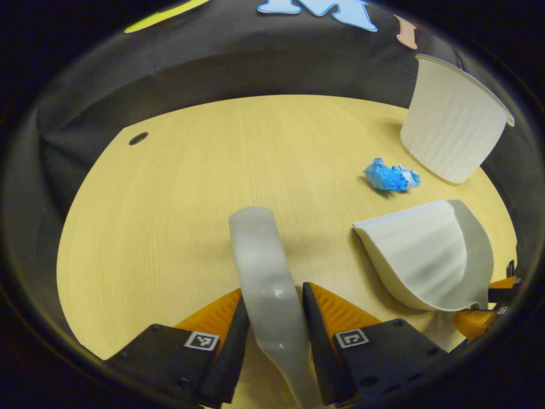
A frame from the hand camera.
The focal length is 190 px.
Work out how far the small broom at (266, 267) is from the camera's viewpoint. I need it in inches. 4.6
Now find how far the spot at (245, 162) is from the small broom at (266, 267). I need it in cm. 18.7
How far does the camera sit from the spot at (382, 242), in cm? 16.7
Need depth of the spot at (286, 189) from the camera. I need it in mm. 226
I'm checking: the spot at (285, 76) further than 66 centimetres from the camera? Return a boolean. false
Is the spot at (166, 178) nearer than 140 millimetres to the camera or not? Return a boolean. false
